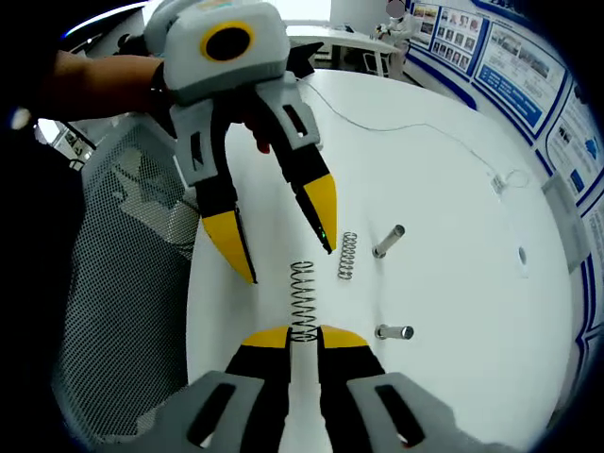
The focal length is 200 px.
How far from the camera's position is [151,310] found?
0.186 metres

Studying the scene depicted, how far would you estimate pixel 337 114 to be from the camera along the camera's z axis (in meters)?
0.357

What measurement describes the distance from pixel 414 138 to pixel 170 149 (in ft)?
1.451

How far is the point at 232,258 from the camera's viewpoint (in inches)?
4.34

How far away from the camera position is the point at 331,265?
0.217 metres

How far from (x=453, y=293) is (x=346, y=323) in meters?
0.153

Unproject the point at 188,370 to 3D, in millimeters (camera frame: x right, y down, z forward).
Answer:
(-132, 155, 157)

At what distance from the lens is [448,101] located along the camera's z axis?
0.508 metres

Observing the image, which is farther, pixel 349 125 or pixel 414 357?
pixel 349 125

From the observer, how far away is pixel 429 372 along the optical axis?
15.8 centimetres

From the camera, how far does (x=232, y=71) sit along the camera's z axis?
8.3 cm

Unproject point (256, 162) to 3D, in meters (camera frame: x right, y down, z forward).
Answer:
(-0.075, -0.109, 0.286)

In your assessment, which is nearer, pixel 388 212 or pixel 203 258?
pixel 203 258

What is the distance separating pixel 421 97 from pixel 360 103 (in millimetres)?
302

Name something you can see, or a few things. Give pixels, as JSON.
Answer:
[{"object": "spring", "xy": [302, 298]}]

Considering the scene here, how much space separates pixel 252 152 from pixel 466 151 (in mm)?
497

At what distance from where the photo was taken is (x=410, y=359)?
0.168 metres

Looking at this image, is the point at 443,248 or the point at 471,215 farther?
the point at 471,215
